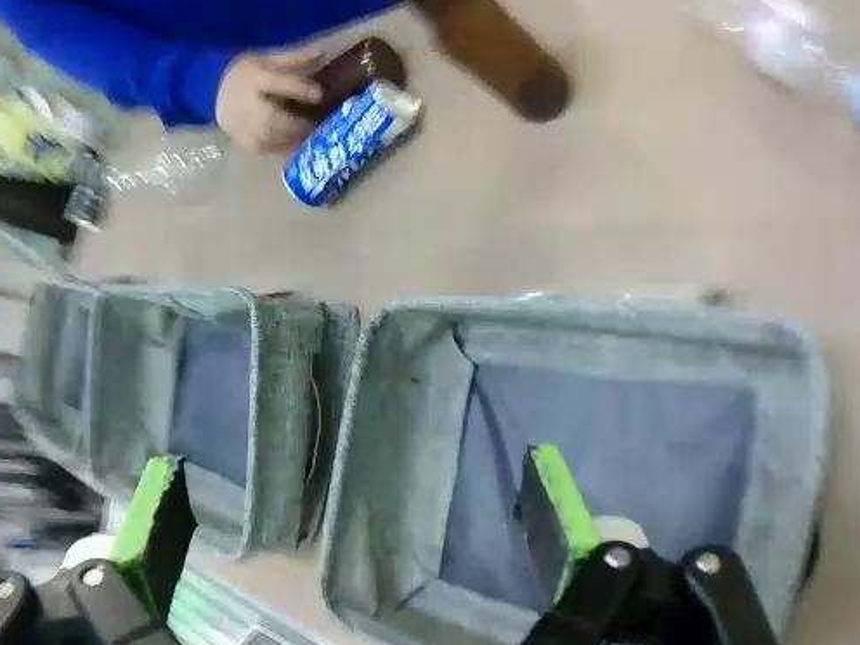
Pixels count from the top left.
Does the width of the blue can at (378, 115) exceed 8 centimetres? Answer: no
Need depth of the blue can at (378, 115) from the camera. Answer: Depth: 51.2 centimetres.
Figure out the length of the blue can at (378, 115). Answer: 13.5 centimetres.
